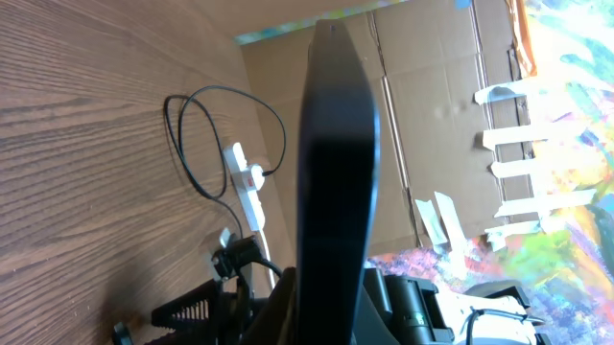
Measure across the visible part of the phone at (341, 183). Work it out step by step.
Actual span ≈ 1.2 cm
Endpoints: (297, 181), (376, 185)
Apparent span = √((376 - 297)² + (185 - 181)²) = 79 px
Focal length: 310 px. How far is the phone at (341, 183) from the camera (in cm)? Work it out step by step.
Depth = focal length · actual span / apparent span = 310 · 1.2 / 79 = 4.7 cm
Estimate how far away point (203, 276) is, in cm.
46.4
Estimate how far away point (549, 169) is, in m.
1.034
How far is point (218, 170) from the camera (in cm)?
61.0
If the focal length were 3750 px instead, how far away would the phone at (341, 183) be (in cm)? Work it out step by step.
Depth = focal length · actual span / apparent span = 3750 · 1.2 / 79 = 57.0 cm
